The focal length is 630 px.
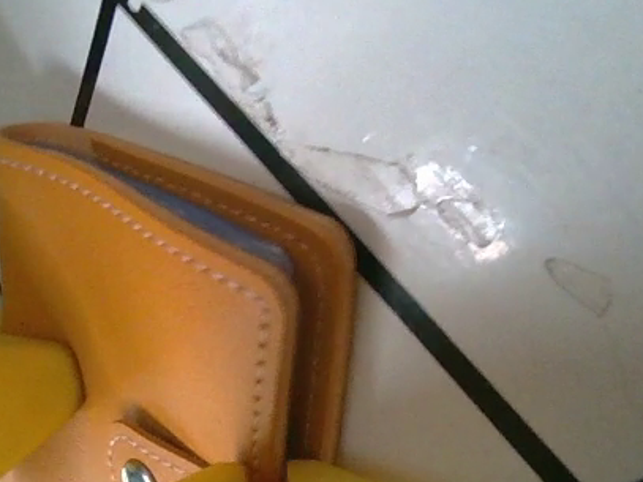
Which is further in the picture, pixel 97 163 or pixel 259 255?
pixel 97 163

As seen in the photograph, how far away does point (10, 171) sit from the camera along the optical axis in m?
0.110

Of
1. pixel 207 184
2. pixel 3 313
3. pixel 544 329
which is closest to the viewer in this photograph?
pixel 544 329

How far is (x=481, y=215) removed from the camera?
0.071 metres

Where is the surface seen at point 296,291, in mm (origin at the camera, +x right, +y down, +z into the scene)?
(-3, 7, 83)

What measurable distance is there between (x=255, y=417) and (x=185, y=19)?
5.9 cm

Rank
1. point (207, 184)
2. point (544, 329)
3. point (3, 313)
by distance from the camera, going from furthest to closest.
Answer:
point (3, 313)
point (207, 184)
point (544, 329)

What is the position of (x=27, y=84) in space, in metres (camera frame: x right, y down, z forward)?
(-0.061, -0.033, 0.125)

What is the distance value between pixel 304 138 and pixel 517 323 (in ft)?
0.116

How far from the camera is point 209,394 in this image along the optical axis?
0.298ft

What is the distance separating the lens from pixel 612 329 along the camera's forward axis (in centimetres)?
6.6

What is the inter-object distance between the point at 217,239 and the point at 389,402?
0.033 m

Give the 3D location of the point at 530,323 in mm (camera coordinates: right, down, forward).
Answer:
(23, 9, 71)

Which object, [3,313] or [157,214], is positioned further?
[3,313]

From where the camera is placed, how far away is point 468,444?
8.0 cm

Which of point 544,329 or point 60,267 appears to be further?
point 60,267

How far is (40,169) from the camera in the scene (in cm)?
10.4

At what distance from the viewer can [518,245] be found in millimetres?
70

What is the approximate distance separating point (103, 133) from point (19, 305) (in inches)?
1.62

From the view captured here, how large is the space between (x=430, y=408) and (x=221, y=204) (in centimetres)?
4.1

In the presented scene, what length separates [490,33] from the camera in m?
0.066

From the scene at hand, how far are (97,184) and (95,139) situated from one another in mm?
17

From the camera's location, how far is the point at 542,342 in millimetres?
71
